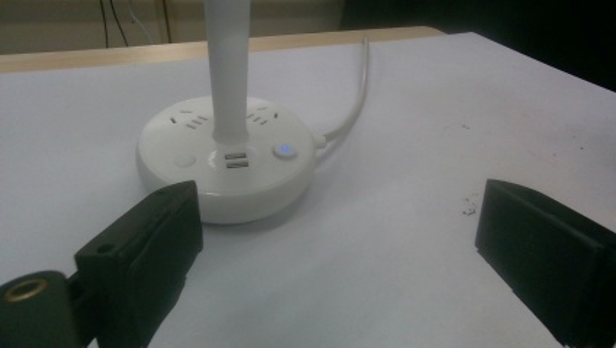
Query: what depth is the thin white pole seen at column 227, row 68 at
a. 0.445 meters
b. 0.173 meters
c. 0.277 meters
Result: b
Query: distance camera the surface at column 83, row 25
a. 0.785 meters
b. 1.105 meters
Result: b
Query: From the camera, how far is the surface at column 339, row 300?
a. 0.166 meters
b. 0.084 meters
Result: a
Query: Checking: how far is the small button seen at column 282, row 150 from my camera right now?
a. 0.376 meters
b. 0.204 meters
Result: b
